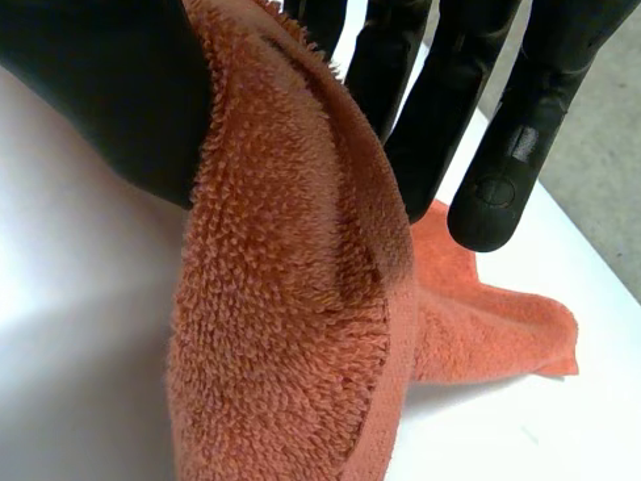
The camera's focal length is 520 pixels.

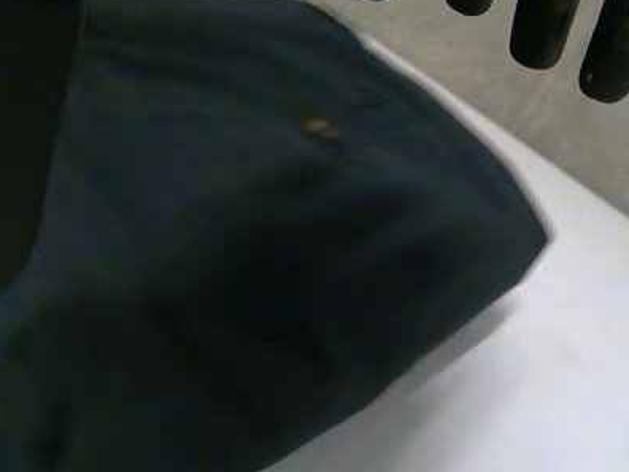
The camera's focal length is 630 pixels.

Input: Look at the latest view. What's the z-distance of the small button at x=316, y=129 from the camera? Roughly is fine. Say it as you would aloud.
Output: Twenty-five centimetres
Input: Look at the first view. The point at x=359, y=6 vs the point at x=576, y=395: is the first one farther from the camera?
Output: Yes
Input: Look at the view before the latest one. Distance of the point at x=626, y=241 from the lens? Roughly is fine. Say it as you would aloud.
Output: Sixty-two centimetres
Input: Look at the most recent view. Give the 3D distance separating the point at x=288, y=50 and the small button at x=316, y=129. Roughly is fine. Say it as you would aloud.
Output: Six centimetres
